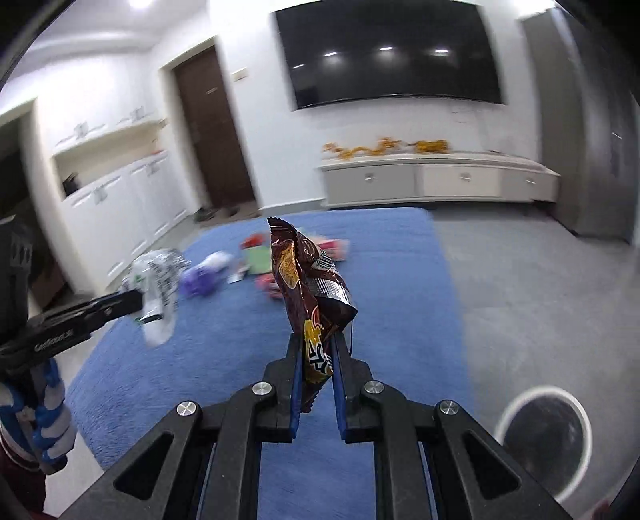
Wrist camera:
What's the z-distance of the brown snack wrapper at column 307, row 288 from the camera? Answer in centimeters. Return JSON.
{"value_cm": 11.5}
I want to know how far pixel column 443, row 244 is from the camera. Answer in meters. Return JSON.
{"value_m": 1.179}
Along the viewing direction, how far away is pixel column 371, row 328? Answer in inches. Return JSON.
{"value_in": 9.9}
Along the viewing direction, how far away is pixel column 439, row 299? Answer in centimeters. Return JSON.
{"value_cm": 26.3}
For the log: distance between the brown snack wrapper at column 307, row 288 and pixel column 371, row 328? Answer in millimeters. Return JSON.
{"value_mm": 159}
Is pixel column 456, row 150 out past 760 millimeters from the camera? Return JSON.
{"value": true}
